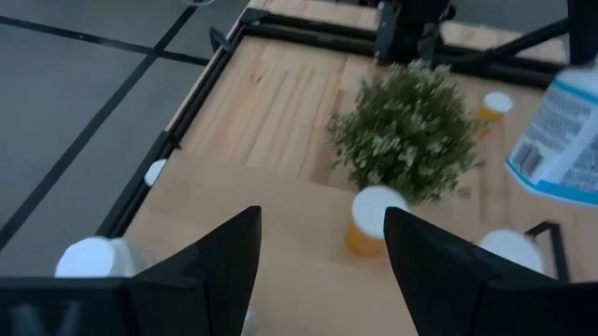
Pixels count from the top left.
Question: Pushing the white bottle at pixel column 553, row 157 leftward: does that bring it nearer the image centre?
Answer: yes

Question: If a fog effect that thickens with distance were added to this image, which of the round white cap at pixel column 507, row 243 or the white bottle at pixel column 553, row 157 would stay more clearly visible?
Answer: the white bottle

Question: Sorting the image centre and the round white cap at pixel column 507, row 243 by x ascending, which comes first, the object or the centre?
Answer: the centre

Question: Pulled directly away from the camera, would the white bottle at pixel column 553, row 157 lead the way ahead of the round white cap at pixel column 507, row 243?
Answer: no

